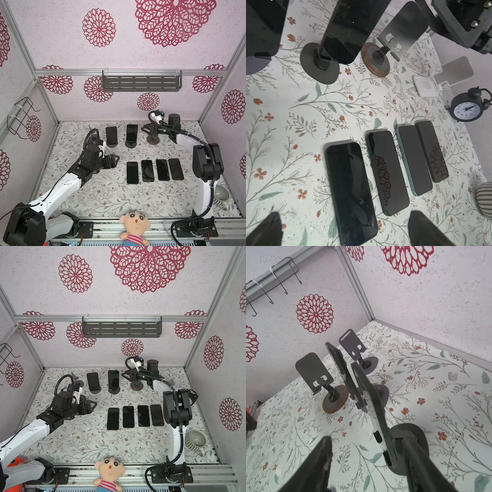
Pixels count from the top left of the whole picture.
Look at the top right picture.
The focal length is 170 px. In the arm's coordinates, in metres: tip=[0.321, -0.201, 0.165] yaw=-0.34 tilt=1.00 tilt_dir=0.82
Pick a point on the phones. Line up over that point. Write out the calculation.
Phones: pixel (350, 194)
Spot straight below the gripper: (279, 211)
Error right in the picture ≈ 0.104 m
Error up in the picture ≈ 0.021 m
Picture right, in the arm's axes = (cos(yaw), sin(yaw)) = (cos(-0.34), sin(-0.34)) = (0.943, -0.333)
Picture up, in the arm's axes = (-sin(yaw), cos(yaw)) = (0.333, 0.943)
Move = error right × picture right + error up × picture up = 0.104 × (0.943, -0.333) + 0.021 × (0.333, 0.943) = (0.105, -0.015) m
Goal = tip + move = (0.321, -0.201) + (0.105, -0.015) = (0.426, -0.216) m
Distance to move = √(0.105² + (-0.015)²) = 0.106 m
Already lined up (within 0.02 m)? 0.106 ≥ 0.02, so no
